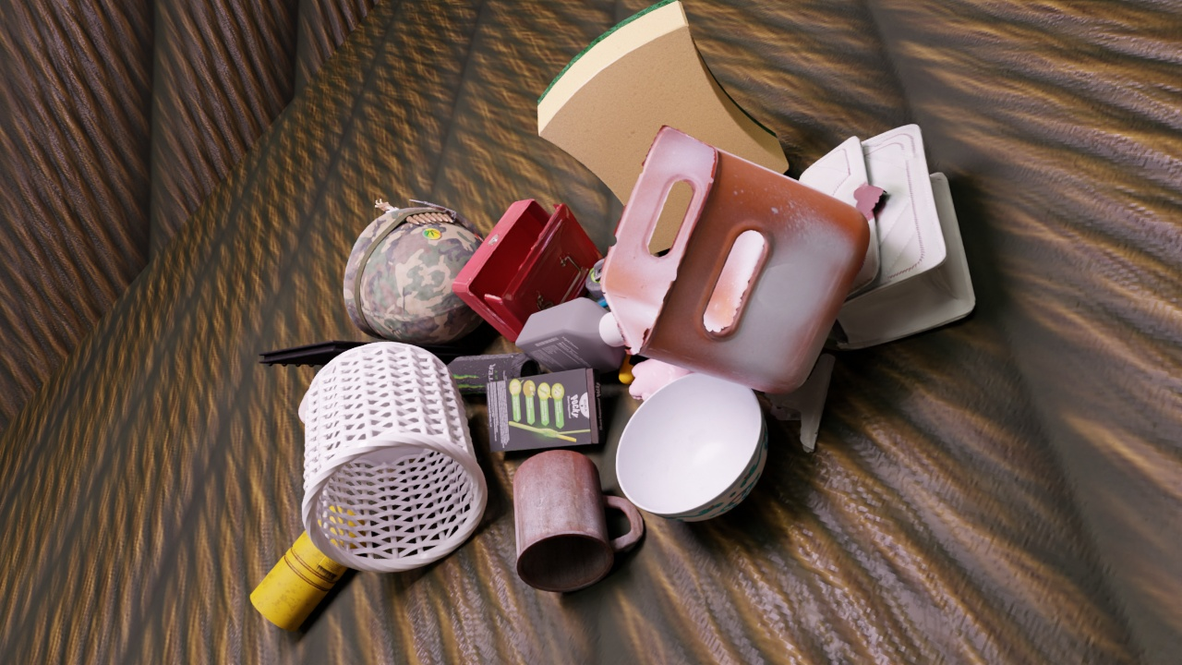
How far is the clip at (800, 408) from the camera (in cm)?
77.8
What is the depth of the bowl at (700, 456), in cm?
76.3
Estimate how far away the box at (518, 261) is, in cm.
107.9
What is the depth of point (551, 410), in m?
0.932
